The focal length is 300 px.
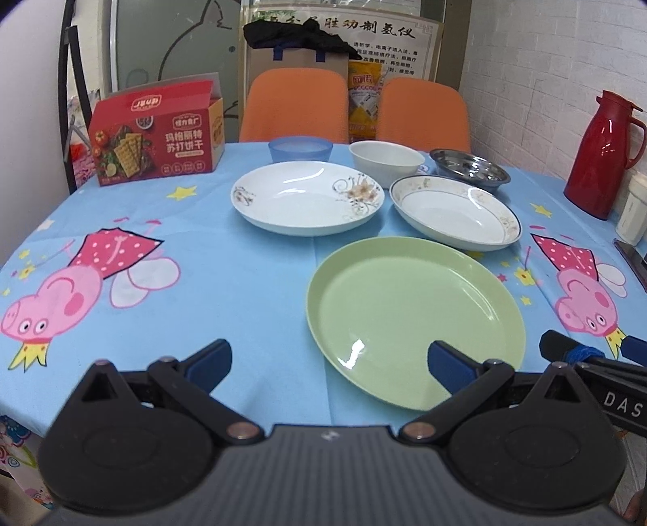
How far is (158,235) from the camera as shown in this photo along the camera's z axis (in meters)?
0.300

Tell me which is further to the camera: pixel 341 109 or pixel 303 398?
pixel 341 109

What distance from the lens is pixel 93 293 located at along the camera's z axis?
0.726ft

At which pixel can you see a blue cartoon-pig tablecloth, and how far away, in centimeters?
[242,275], 26.2 centimeters

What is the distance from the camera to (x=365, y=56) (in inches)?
45.81

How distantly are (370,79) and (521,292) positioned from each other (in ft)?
4.185

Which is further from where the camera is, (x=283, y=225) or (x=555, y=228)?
(x=555, y=228)

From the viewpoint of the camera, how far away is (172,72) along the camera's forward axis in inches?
45.19

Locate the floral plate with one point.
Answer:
[307, 198]

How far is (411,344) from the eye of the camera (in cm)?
21.7

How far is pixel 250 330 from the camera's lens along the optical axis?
21.6 cm

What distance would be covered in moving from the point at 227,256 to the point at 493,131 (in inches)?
46.57

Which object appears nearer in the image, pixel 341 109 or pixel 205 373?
pixel 205 373

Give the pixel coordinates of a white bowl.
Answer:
(386, 162)

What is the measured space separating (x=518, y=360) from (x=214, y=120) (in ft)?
1.676

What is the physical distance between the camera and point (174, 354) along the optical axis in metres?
0.190

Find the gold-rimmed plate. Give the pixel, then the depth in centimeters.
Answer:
(455,212), 38.6 centimeters

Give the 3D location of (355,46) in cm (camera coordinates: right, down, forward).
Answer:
(10.0, -104.4, 113.0)

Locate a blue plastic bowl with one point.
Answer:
(300, 148)

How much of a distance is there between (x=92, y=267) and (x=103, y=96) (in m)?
1.709

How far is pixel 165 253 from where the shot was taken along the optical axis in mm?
276

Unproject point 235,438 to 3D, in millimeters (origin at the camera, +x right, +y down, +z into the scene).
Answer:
(-21, 37, 56)

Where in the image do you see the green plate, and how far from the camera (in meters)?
(412, 315), 0.239 meters
